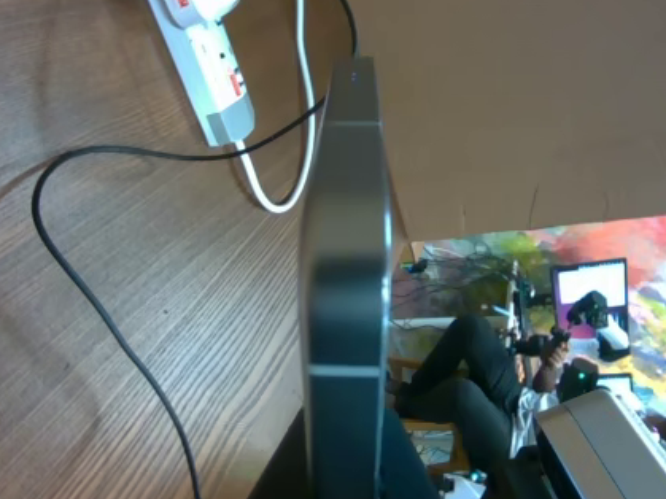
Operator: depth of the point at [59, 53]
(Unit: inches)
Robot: ~13.2 inches
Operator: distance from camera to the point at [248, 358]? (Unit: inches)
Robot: ~19.5 inches
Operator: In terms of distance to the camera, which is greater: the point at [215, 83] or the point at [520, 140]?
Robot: the point at [520, 140]
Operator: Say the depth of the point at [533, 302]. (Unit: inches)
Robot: ~91.1 inches
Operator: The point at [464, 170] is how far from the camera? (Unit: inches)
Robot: ~33.3 inches
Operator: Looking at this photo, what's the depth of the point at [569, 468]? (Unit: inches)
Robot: ~5.5 inches
